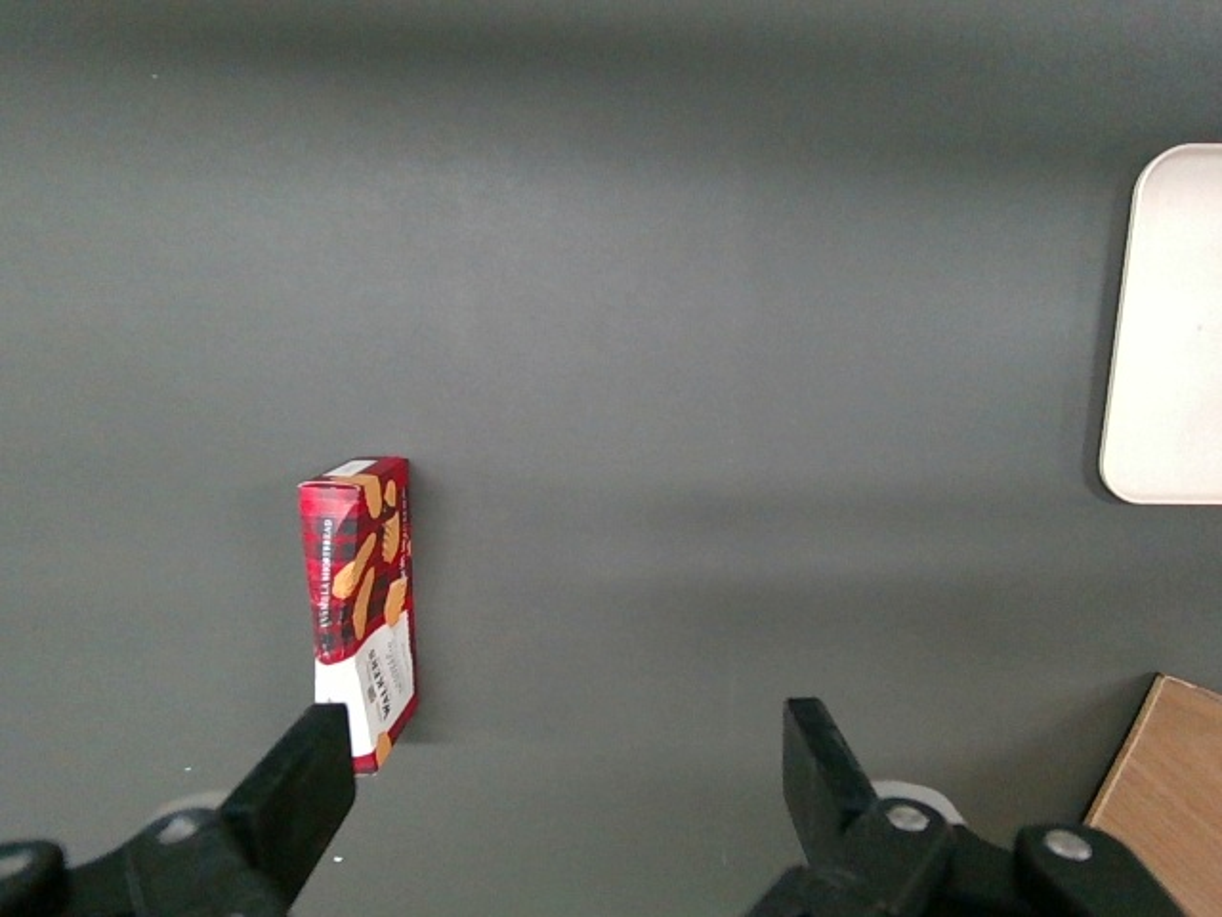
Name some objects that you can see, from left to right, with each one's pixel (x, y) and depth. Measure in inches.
- red snack box: [356, 516]; 18.4 in
- brown wooden block: [1161, 795]; 21.7 in
- white plastic tray: [1163, 417]; 21.9 in

